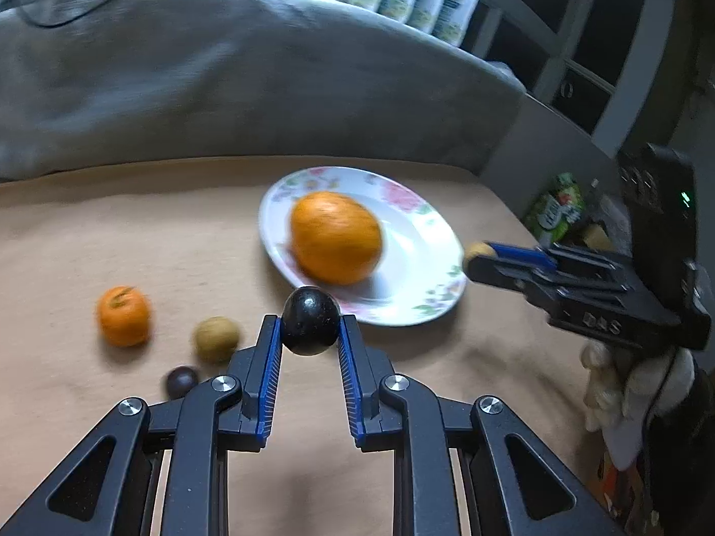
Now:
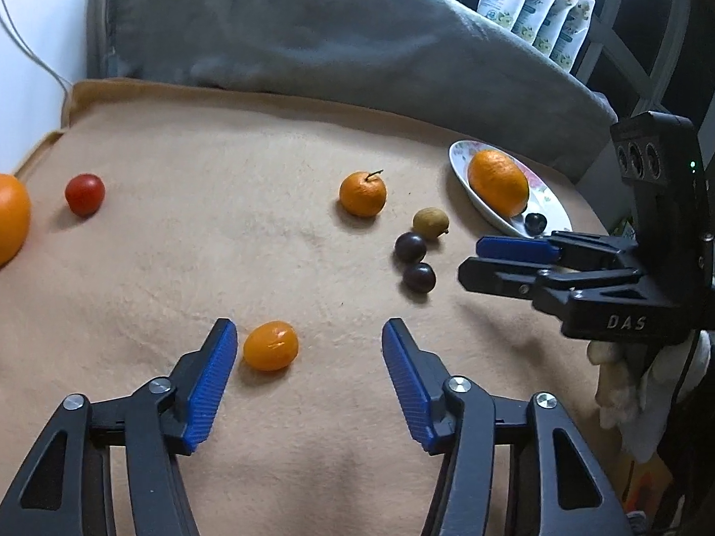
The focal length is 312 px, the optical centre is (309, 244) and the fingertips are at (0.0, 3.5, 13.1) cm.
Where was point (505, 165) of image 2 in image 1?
[334, 220]
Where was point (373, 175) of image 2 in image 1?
[125, 295]
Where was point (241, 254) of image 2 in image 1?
[18, 416]
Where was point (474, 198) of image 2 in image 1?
[288, 276]
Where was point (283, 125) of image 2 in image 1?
[65, 215]
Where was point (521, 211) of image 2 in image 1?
[369, 272]
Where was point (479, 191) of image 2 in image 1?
[301, 261]
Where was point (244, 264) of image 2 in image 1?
[21, 429]
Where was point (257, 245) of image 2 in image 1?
[28, 403]
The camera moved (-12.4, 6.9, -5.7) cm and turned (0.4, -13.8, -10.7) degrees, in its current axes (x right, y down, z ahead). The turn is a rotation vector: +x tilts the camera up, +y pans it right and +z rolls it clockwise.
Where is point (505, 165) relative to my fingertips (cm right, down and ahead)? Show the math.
Match in image 1: (334, 220)
Lens distortion: too large to triangulate
Depth by eye ≈ 24.9 cm
Right of the camera ≈ 18.8 cm
Down from the camera ≈ -7.5 cm
Offset = (right, down, depth) - fingertips = (18.8, -7.5, 24.9) - (0.0, 3.5, 13.1) = (18.8, -11.0, 11.8) cm
If I closed now, would that point be between the fingertips? no
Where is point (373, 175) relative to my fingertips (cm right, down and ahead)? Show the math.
Match in image 1: (125, 295)
Lens distortion: too large to triangulate
Depth by eye ≈ 24.0 cm
Right of the camera ≈ 5.1 cm
Down from the camera ≈ -5.5 cm
Offset = (right, down, depth) - fingertips = (5.1, -5.5, 24.0) - (0.0, 3.5, 13.1) = (5.1, -9.0, 10.9) cm
If I closed now, would that point be between the fingertips? no
